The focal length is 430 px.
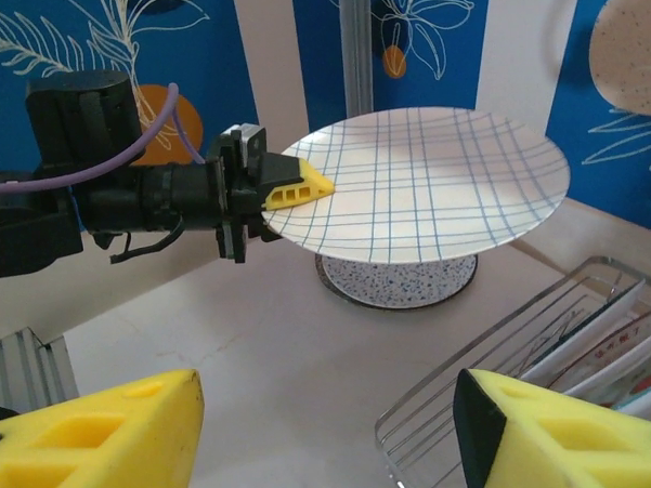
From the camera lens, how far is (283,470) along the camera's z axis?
487mm

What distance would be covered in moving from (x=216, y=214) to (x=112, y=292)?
21.15 inches

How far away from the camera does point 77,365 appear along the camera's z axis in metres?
0.633

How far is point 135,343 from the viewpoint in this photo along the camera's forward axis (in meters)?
0.657

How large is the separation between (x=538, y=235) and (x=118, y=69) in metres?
0.703

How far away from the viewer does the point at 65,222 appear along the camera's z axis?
0.305 metres

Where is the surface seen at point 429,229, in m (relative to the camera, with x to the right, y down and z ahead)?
(0.073, -0.010, 0.301)

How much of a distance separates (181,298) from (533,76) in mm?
644

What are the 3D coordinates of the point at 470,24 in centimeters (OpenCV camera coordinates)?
(21.9, -33.2, 63.3)

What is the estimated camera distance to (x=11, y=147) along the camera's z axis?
57.2cm

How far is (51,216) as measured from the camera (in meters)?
0.299

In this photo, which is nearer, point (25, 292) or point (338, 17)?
point (25, 292)

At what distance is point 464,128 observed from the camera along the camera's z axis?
0.406m

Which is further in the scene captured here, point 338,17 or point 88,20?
point 338,17

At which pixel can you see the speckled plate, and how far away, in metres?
(396,284), 0.671 metres

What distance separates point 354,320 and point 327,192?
0.338 meters

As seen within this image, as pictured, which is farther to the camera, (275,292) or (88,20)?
(275,292)

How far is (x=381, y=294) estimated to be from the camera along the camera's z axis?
65.3cm
